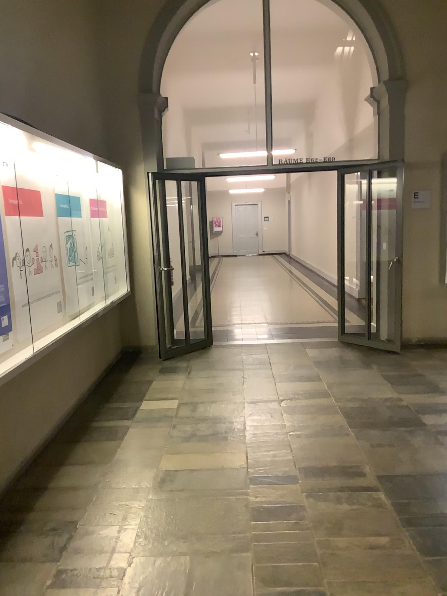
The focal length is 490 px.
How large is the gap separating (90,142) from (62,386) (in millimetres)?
2413

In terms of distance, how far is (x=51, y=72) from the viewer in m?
3.94

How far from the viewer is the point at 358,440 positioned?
3.40 metres

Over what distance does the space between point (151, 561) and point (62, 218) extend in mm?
2647

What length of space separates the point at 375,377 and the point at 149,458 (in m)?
2.40

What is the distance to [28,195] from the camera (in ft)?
10.8

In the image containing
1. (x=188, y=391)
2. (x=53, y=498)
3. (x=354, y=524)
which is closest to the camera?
(x=354, y=524)

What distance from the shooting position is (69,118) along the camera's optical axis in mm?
4277

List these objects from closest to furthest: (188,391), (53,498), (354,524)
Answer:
(354,524) → (53,498) → (188,391)

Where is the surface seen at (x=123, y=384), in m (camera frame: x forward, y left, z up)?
(4.83, 0.98, -0.91)

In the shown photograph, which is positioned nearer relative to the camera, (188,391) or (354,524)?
(354,524)

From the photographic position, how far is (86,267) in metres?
4.50

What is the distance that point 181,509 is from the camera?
269cm

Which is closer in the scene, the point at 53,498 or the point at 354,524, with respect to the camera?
the point at 354,524

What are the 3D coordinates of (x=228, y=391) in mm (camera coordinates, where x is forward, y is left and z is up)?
(4500, -52, -914)

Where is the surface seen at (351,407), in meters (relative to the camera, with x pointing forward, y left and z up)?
(3.97, -1.04, -0.94)

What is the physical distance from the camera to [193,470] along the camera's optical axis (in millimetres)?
3104

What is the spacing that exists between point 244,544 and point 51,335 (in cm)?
202

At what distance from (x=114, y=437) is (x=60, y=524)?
1.03 meters

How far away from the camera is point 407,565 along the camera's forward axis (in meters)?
2.18

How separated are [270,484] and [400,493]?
0.73m

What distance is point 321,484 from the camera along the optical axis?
2863 millimetres
